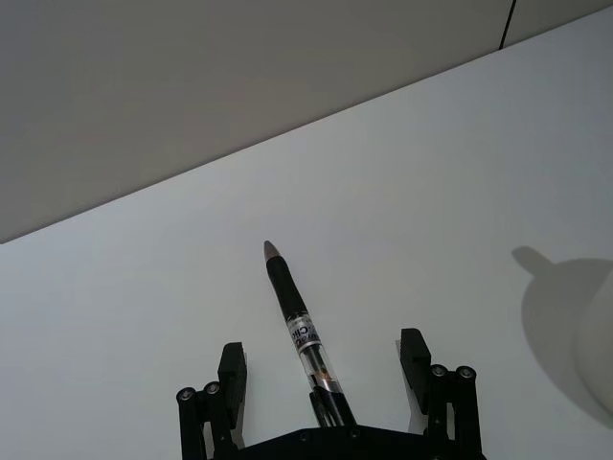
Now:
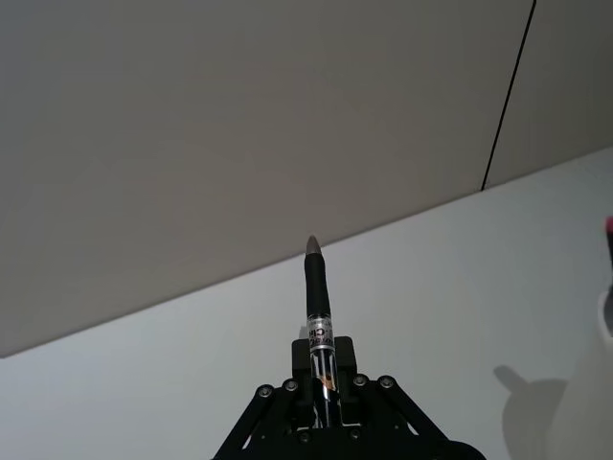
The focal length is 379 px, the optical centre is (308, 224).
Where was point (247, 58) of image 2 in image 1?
out of view
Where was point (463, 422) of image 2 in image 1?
[475, 311]
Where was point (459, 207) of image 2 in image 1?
[471, 72]
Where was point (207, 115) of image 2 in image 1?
out of view
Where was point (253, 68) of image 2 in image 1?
out of view
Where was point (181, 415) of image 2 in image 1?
[134, 321]
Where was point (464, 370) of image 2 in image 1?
[476, 254]
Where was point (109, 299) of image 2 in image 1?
[40, 195]
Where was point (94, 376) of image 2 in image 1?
[28, 283]
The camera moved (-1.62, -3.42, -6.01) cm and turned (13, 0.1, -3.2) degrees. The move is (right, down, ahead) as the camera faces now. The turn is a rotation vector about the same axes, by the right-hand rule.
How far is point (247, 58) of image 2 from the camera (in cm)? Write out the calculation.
Match in image 1: out of view, so can't triangulate
Depth by eye ~ 26.3 cm
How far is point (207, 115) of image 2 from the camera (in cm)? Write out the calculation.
Match in image 1: out of view, so can't triangulate
Depth by eye ~ 27.0 cm
